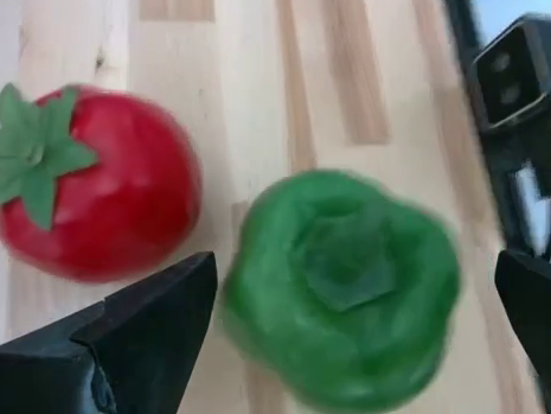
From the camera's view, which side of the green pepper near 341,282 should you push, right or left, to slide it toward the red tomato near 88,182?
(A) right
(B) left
(A)
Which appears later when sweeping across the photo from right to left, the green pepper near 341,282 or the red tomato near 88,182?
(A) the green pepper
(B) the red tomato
(B)
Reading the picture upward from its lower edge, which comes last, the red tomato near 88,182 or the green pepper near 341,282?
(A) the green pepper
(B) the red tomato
(B)
